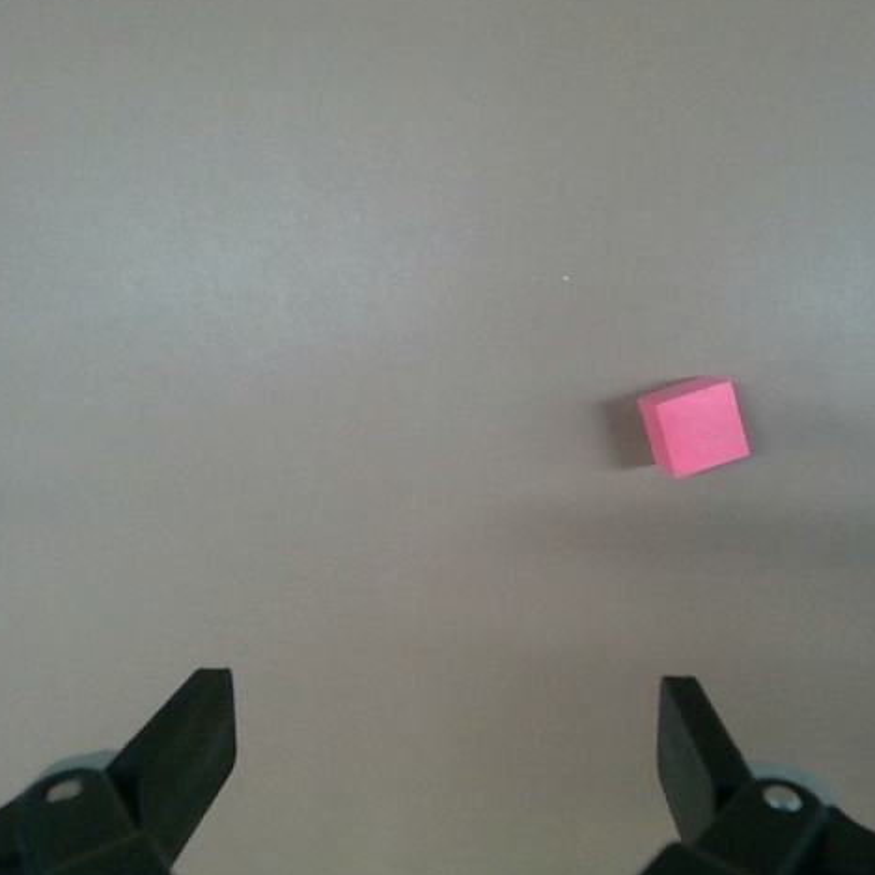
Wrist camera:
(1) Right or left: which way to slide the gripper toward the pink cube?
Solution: right
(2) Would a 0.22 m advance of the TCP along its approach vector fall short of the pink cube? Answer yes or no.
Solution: yes
